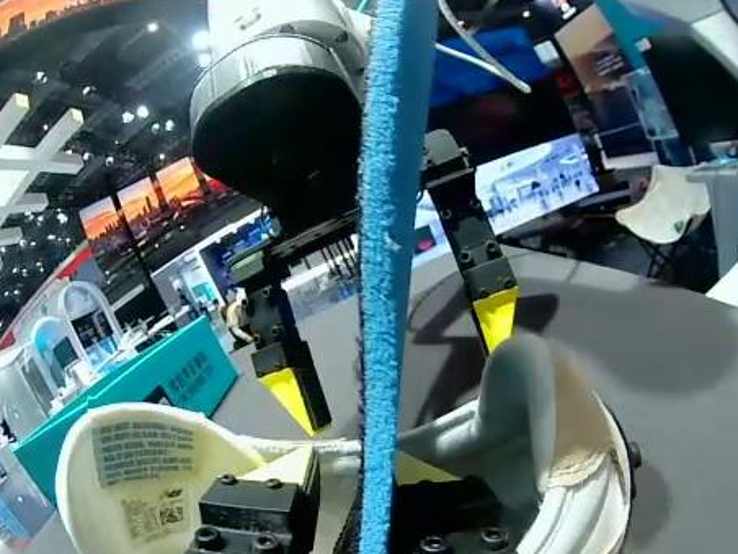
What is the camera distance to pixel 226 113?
102 mm

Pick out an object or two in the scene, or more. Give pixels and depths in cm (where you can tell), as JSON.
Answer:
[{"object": "insole", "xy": [377, 342]}, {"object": "raised tongue", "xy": [151, 479], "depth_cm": 8.2}]

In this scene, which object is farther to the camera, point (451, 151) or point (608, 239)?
point (608, 239)

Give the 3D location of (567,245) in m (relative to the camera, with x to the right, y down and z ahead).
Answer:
(1.769, -0.328, 2.738)

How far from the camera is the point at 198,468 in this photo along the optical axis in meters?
0.090

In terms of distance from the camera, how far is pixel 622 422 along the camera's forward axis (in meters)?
0.158

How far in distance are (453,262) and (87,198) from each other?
670.0 centimetres

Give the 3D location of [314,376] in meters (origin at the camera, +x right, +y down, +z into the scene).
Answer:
(-0.027, 0.049, 0.166)

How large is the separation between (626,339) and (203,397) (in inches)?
22.40

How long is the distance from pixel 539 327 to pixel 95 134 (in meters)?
6.210

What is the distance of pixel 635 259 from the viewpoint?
73.67 inches

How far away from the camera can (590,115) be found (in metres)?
3.368

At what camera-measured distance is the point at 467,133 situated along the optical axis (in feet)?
8.118

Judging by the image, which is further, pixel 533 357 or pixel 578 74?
pixel 578 74

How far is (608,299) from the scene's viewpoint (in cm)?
29.9

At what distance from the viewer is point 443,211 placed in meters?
0.149

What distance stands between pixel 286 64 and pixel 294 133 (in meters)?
0.030

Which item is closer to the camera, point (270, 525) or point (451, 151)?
point (270, 525)
